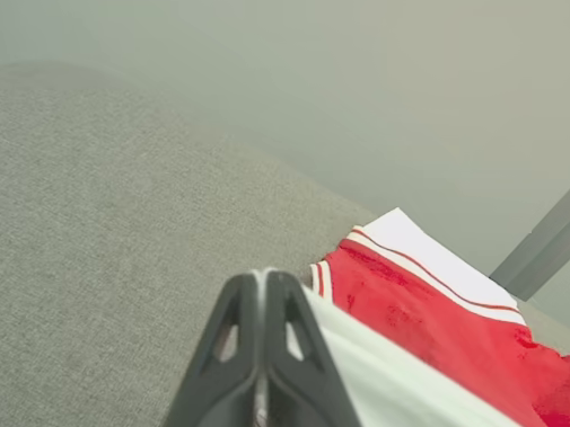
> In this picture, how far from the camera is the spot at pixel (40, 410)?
21.3 cm.
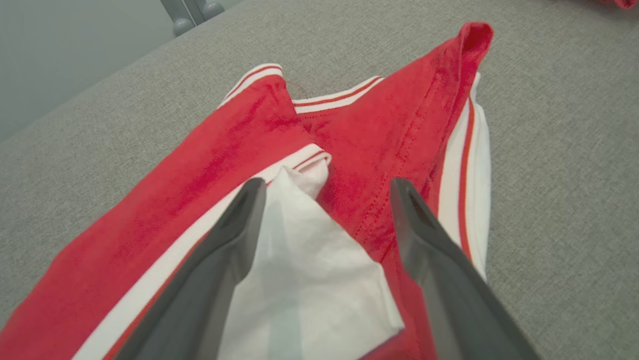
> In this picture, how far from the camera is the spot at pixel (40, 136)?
27.4 cm.
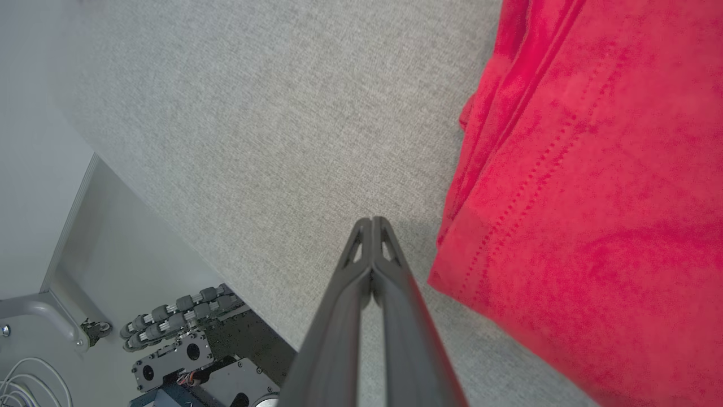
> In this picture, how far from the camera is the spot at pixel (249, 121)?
17.8 cm.
